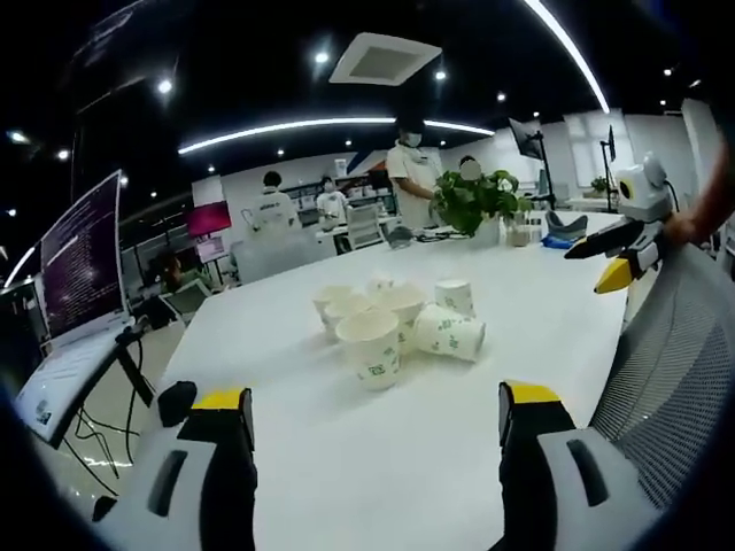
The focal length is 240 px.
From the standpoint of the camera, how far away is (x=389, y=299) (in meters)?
0.336

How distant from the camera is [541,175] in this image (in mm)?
1692

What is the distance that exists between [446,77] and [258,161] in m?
4.156

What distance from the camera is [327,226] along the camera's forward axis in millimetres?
3915

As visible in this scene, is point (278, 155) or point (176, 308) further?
point (278, 155)

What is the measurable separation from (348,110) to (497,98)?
3014mm

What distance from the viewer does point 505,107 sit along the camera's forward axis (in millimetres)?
3758

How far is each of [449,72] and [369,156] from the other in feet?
11.084

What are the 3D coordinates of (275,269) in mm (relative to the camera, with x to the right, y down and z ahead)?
(-535, -32, 1254)

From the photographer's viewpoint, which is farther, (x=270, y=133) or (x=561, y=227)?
(x=270, y=133)

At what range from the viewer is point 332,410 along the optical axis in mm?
258

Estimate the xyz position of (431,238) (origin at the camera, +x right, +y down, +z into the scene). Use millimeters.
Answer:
(297, -188, 1207)

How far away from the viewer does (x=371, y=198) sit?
5.625 metres

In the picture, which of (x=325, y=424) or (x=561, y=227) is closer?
(x=325, y=424)

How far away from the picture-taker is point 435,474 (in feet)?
0.498

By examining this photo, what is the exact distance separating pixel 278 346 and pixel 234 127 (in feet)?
13.445

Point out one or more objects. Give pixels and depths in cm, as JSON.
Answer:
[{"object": "cluster mid-surface", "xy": [343, 448], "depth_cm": 20.0}, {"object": "paper cups", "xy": [392, 327], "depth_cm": 27.2}]

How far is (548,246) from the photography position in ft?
2.260
